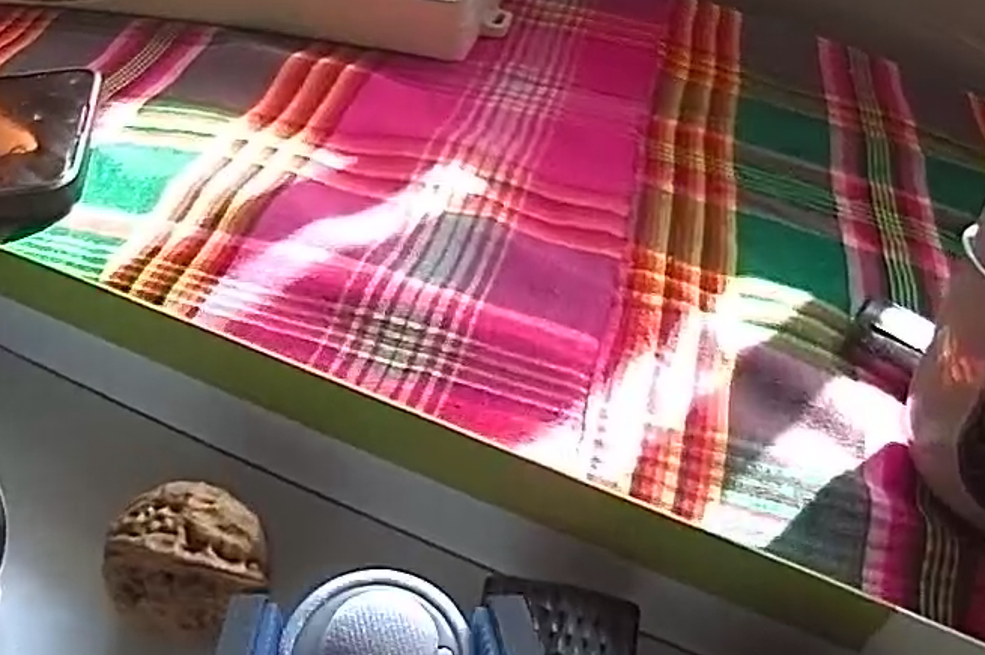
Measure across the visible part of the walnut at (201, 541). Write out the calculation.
Real size ≈ 2.8 cm
Endpoints: (124, 610), (244, 504)
Size in the image = √((244 − 124)² + (610 − 504)²) = 160 px
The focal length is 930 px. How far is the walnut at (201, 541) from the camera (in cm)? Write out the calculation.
Depth = focal length × real size ÷ size in the image = 930 × 2.8 ÷ 160 = 16.3 cm
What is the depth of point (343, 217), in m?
0.250
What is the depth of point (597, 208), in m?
0.260
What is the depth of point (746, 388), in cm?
21.1
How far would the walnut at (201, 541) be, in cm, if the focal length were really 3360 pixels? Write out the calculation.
Depth = focal length × real size ÷ size in the image = 3360 × 2.8 ÷ 160 = 58.8 cm
